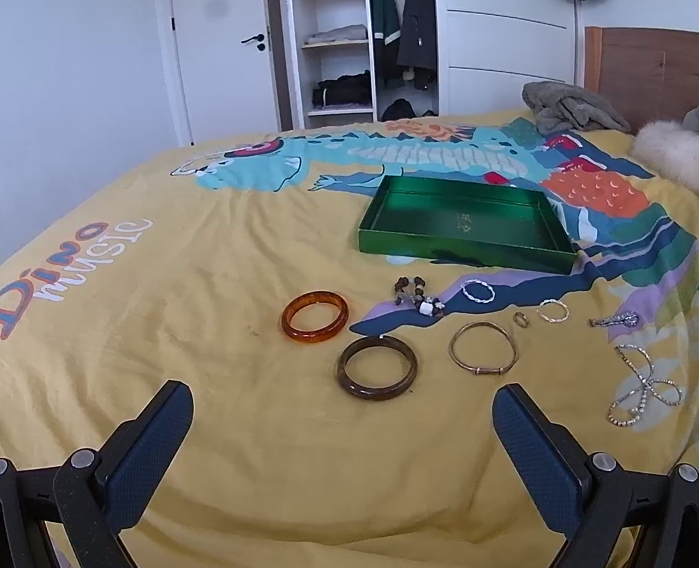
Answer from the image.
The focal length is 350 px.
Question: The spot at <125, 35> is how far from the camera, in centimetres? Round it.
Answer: Roughly 151cm from the viewpoint.

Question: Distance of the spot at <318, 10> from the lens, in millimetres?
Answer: Approximately 1698mm.

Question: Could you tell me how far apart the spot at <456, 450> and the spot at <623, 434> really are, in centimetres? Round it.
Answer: About 16cm apart.

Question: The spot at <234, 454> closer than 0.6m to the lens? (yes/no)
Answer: yes

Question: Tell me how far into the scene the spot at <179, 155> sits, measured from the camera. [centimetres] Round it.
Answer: Close to 113cm.

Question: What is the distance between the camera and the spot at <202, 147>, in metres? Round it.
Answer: About 1.21m from the camera.

